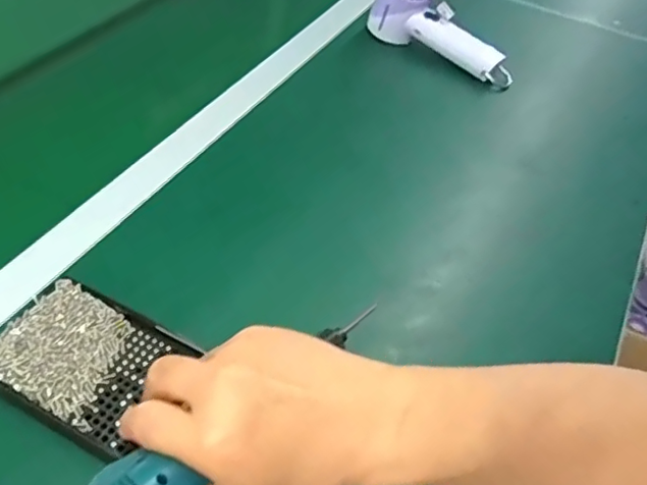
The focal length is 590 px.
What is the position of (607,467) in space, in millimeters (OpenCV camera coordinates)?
(159, 127, 343)

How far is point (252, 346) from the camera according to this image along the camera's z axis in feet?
0.987

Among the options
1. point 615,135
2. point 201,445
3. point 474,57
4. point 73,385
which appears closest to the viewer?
point 201,445

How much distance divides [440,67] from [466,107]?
0.066 m

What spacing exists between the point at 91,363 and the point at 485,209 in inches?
16.34

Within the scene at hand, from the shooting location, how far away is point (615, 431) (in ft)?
1.125

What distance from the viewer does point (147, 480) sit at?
0.279 meters

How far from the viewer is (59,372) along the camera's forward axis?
14.69 inches

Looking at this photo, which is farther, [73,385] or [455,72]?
[455,72]

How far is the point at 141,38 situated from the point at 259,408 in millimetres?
1149

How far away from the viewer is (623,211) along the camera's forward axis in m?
0.589

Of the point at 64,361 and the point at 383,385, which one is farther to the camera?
the point at 64,361

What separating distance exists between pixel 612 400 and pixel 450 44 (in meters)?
0.495

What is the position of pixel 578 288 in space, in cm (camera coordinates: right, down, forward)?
(24.5, 4.5, 58.8)

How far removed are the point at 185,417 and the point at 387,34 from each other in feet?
1.935

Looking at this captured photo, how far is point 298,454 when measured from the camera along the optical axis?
283mm

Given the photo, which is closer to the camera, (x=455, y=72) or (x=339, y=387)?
(x=339, y=387)

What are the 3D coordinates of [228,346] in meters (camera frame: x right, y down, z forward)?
(-0.049, 0.054, 0.301)

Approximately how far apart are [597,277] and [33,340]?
491 millimetres

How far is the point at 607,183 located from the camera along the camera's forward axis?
23.73 inches

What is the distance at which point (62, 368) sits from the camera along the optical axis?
375mm

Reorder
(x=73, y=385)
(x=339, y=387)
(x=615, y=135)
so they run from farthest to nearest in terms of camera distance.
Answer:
1. (x=615, y=135)
2. (x=73, y=385)
3. (x=339, y=387)

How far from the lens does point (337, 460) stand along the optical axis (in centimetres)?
28.9
